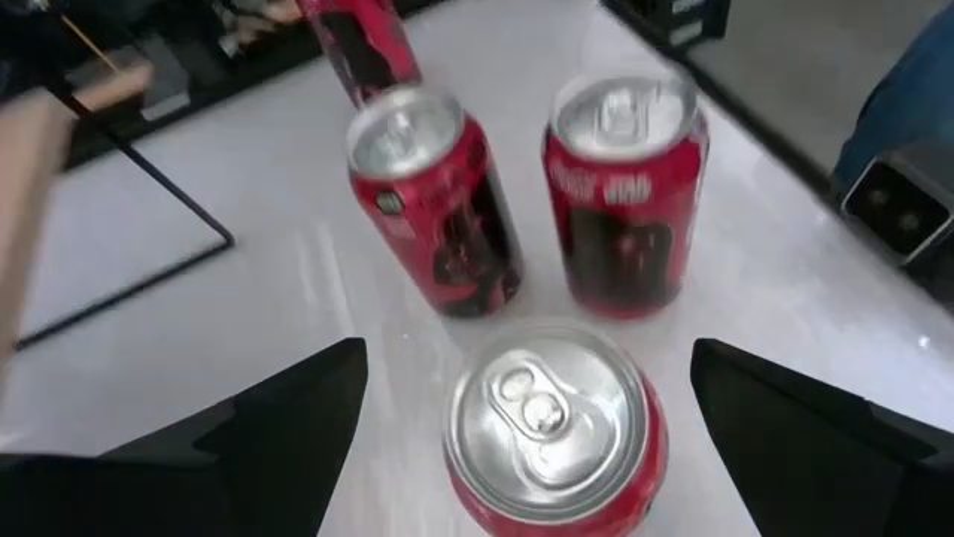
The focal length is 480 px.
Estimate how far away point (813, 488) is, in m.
0.072
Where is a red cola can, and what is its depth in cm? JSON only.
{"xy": [425, 184], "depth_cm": 19.3}
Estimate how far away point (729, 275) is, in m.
0.264
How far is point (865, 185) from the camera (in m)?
0.237
